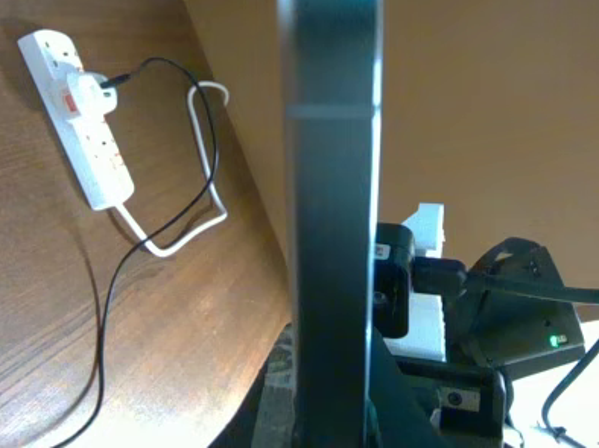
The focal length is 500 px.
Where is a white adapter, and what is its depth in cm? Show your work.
Position in the image: (79, 104)
Edge pixels: (50, 31), (125, 199)
Size in pixels = √((125 − 50)² + (199 − 31)²) = 184 px
Actual size ≈ 20.3 cm
Distance from the camera = focal length × actual size / size in pixels = 500 × 20.3 / 184 = 55.2 cm
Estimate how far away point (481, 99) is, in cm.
87.3
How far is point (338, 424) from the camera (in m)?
0.066
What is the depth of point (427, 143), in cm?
90.4
